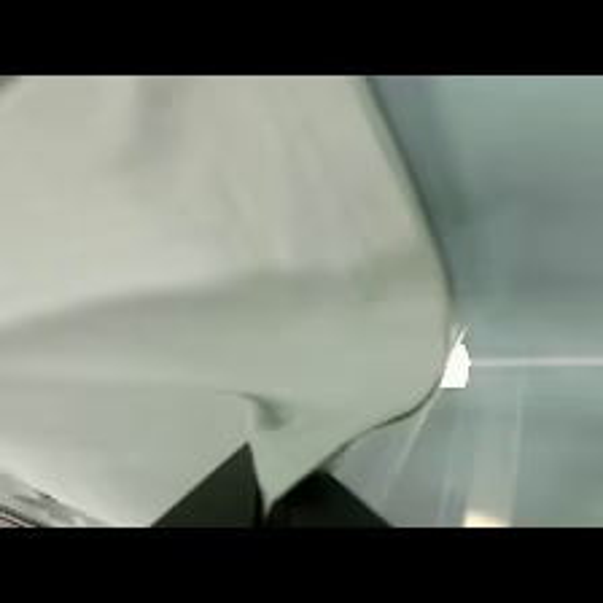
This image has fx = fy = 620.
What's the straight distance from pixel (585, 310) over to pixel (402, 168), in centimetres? approx. 5.3 cm
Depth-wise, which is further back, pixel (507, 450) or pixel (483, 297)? pixel (507, 450)
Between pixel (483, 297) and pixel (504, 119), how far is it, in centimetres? approx. 4.6 cm
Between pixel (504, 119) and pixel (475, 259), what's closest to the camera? pixel (504, 119)
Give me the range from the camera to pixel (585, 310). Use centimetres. approx. 14.0 cm
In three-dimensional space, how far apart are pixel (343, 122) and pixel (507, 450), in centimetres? approx. 10.6 cm
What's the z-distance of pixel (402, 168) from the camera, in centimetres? approx. 14.4 cm
